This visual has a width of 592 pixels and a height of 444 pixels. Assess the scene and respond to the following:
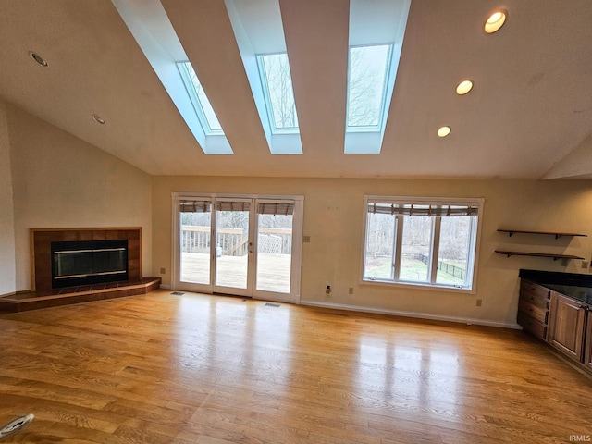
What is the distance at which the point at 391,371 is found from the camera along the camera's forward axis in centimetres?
268

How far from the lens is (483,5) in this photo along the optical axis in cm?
191

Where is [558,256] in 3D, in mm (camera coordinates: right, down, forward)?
(3784, 500, 3600)

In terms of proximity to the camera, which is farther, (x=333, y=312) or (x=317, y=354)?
(x=333, y=312)

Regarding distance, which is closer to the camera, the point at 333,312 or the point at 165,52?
the point at 165,52

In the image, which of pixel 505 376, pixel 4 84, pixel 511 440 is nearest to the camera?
pixel 511 440

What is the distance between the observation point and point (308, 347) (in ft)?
10.2

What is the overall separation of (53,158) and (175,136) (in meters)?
2.09

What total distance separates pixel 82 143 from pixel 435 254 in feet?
20.4

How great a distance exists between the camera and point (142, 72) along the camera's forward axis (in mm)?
2781

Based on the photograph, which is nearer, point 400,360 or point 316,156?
point 400,360

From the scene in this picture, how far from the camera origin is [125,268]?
4.87 meters

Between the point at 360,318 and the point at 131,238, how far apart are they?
4.51 m

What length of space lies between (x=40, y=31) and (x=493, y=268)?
6.31 m

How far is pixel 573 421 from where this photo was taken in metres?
2.09

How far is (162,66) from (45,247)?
3.53 meters

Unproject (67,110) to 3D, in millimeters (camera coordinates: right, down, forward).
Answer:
(-3183, -1550, 3469)

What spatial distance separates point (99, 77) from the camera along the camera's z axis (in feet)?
9.34

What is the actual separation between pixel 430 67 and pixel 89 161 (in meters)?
5.28

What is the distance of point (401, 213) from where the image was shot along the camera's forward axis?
4121 millimetres

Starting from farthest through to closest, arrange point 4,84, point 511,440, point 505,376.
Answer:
point 4,84, point 505,376, point 511,440

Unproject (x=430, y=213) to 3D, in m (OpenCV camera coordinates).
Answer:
(2.18, -0.14, 4.04)

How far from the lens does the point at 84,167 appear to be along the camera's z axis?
4.30 meters
